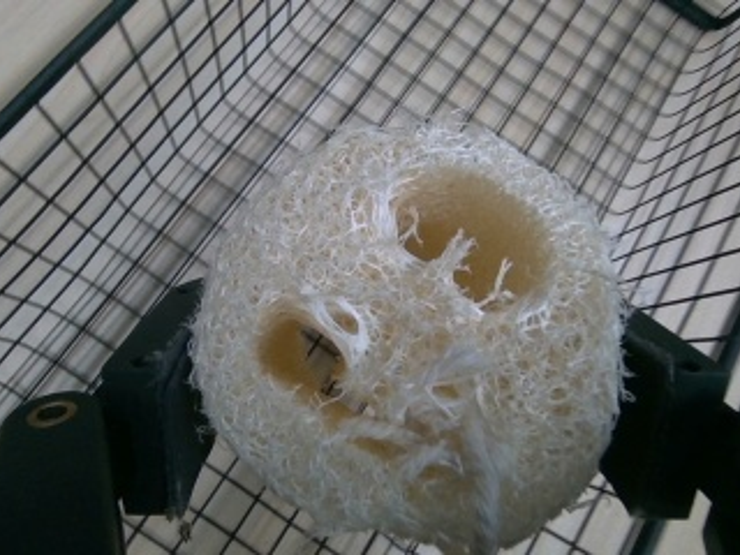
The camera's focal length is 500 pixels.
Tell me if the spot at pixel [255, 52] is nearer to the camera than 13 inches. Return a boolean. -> True
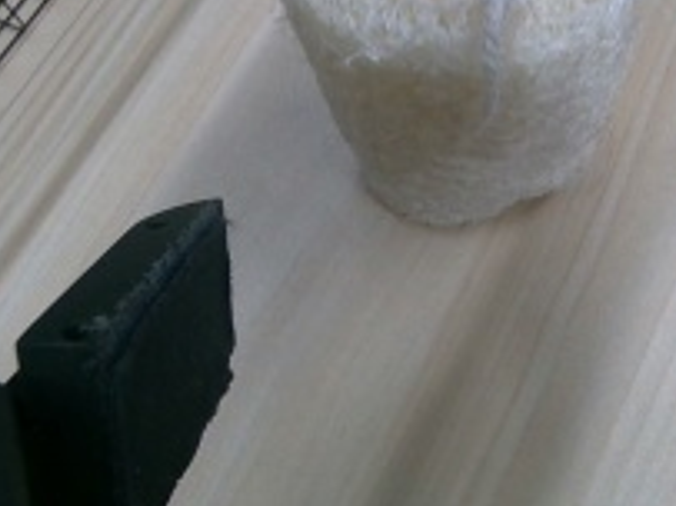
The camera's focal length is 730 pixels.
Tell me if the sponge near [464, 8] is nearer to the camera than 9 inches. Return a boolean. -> True
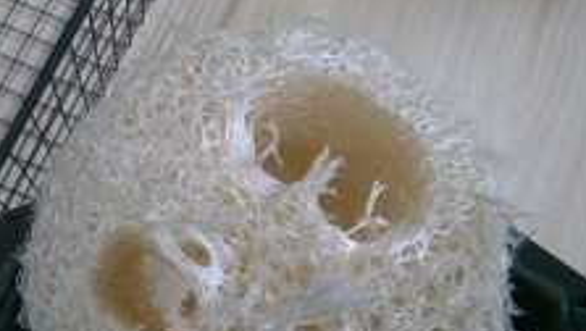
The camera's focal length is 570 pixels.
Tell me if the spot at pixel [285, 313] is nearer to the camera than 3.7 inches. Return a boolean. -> True
